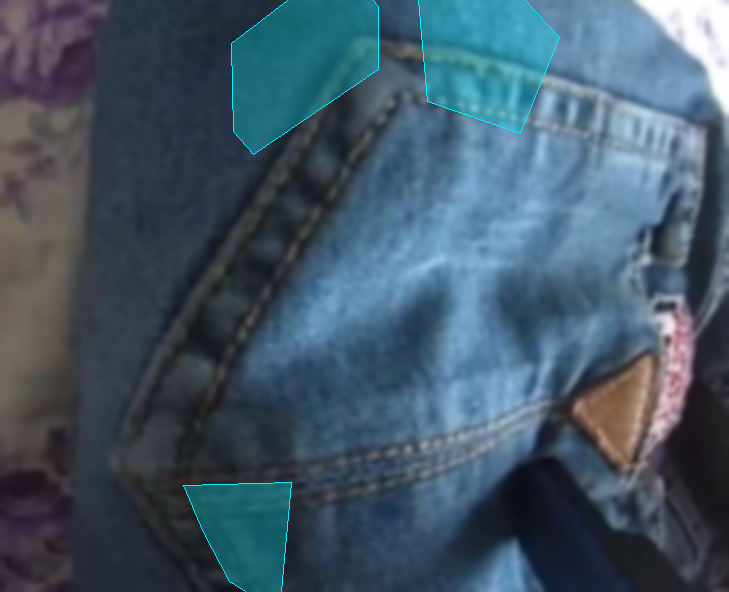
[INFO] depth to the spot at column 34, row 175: 9.4 cm
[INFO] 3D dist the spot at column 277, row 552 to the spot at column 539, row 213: 6.1 cm
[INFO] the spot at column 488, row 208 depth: 8.9 cm
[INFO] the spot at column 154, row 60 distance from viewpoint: 7.7 cm
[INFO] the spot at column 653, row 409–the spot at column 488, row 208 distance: 6.8 cm
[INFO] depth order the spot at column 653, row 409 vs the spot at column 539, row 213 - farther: the spot at column 653, row 409
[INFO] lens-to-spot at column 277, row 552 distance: 7.4 cm
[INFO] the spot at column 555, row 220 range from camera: 10.1 cm
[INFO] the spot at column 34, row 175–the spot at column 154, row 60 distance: 3.3 cm
